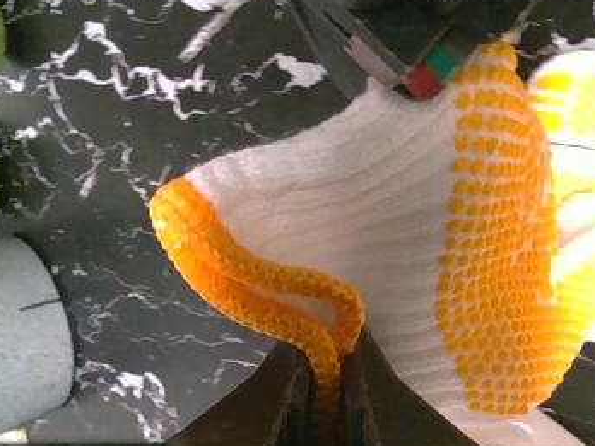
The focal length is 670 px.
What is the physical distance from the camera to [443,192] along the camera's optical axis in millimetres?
133

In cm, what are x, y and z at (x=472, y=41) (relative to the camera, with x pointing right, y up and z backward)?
(2.5, 2.6, -9.6)

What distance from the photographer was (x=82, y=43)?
16.05 inches

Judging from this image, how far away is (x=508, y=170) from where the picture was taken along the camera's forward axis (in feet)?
0.45

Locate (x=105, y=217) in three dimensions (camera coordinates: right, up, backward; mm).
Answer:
(-120, 3, -428)

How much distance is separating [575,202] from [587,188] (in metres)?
0.02

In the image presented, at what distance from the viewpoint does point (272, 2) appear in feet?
0.98

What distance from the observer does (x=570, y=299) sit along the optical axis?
187 millimetres

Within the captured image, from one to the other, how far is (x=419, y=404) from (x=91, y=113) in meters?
0.36

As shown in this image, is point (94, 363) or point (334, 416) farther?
point (94, 363)

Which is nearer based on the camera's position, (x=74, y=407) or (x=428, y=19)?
(x=428, y=19)

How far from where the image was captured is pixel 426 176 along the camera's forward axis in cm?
13.1

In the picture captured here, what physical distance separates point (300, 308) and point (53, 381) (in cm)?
41.0

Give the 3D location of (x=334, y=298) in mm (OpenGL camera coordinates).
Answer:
(7, -14, -127)

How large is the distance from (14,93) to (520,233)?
0.42 metres

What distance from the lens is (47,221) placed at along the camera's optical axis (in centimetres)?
48.1

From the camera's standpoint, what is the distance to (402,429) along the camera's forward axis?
0.08m

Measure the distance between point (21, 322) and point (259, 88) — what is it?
0.854ft

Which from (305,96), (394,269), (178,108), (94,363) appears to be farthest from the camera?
(94,363)

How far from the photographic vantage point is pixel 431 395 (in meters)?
0.15

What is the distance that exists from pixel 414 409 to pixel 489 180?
5.9 centimetres

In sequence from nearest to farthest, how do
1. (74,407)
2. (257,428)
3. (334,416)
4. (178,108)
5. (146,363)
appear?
(257,428), (334,416), (178,108), (146,363), (74,407)

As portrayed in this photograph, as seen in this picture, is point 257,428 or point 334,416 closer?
point 257,428
